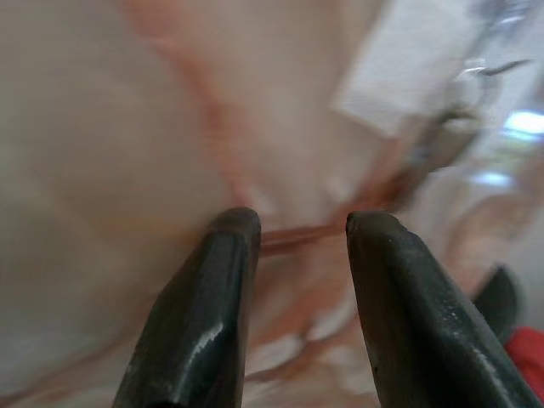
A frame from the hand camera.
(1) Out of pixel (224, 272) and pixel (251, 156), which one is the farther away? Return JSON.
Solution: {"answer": "pixel (251, 156)"}
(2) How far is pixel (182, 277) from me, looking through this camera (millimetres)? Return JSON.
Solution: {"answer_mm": 64}
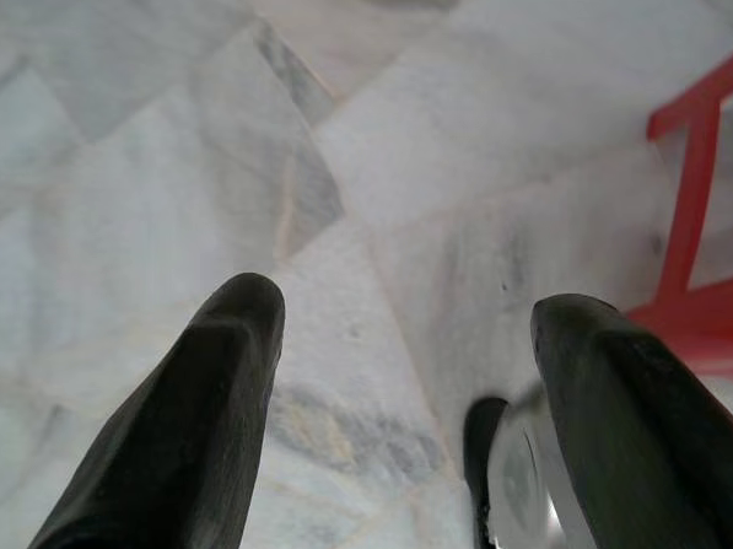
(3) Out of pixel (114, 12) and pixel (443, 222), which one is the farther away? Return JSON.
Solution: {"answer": "pixel (114, 12)"}
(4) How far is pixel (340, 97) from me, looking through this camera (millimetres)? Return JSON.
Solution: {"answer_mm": 693}
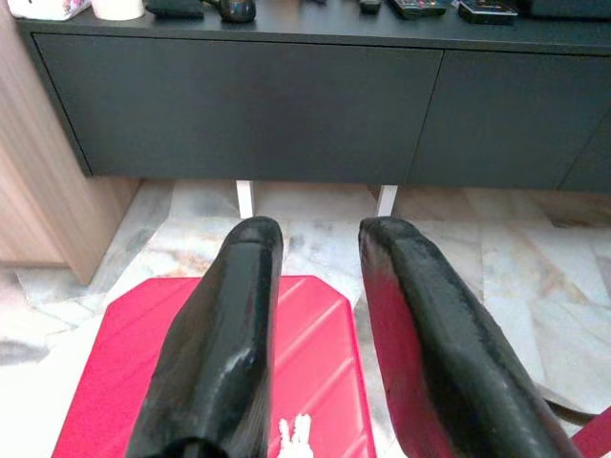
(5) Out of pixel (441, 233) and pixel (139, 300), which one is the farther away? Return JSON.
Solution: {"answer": "pixel (441, 233)"}
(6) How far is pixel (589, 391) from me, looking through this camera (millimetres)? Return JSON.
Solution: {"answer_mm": 811}
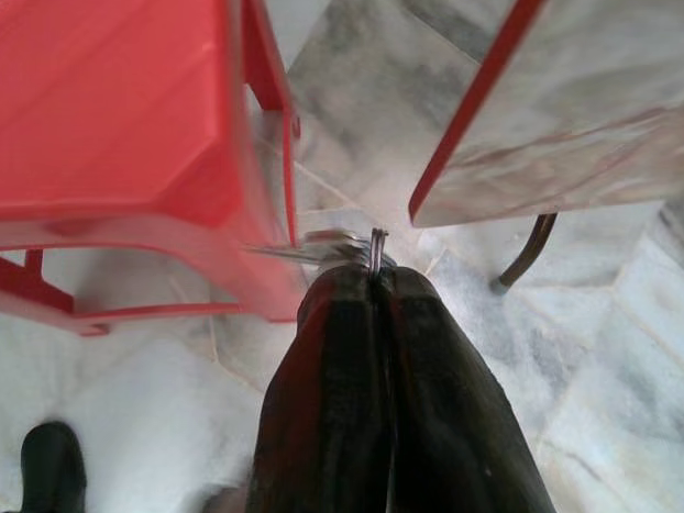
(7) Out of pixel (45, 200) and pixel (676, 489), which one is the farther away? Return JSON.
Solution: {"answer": "pixel (676, 489)"}
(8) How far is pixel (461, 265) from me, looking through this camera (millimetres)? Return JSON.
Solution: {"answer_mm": 692}
